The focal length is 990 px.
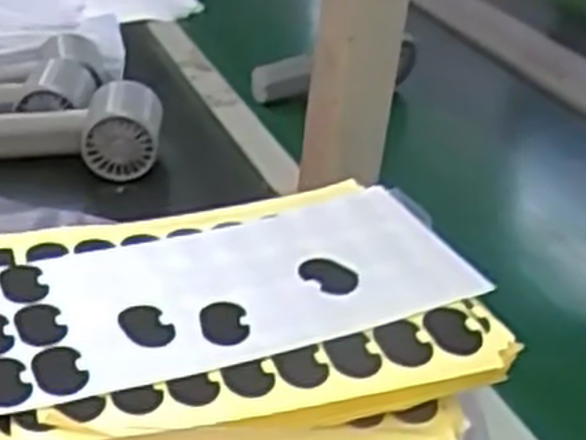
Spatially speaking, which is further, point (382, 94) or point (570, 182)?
point (570, 182)

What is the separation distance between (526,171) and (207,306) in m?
0.566

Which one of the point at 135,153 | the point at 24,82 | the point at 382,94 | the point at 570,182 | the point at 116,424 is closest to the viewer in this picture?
the point at 116,424

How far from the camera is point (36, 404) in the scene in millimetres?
361

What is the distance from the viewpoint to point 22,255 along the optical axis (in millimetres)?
452

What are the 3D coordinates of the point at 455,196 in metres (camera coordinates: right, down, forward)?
(0.149, -0.022, 0.922)

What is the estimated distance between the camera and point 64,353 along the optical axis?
38.9 centimetres

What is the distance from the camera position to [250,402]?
375 mm

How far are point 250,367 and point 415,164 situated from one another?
0.576 m

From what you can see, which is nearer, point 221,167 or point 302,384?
point 302,384

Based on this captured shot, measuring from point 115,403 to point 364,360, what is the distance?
0.100 m

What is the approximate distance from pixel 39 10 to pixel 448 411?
0.835 m

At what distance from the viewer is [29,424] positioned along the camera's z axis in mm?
354

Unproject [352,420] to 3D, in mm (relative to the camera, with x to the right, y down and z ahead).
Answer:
(23, 78, 392)

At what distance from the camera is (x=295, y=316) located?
42.0 centimetres

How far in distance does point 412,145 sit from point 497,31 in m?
0.241

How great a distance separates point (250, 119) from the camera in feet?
2.833

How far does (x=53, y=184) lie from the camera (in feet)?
2.371

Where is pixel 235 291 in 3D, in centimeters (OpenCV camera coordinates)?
(-2.5, 3.1, 43.5)

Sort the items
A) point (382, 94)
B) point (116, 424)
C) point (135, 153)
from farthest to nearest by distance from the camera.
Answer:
point (135, 153), point (382, 94), point (116, 424)

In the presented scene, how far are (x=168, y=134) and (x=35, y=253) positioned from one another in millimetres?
333

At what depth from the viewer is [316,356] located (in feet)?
1.306

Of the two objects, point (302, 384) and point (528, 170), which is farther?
point (528, 170)
